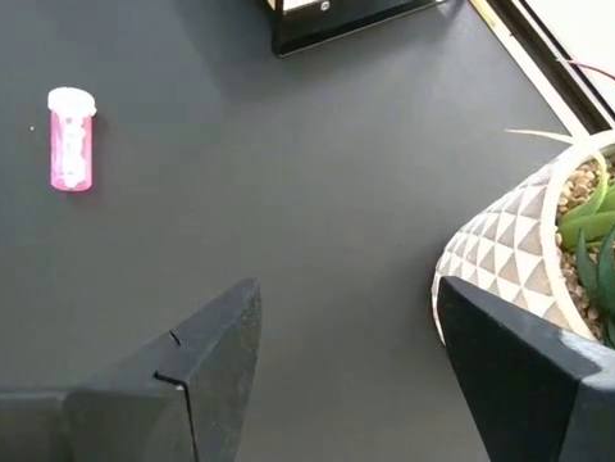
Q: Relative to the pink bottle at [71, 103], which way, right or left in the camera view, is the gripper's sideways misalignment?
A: right
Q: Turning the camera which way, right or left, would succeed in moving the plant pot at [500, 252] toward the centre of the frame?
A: right
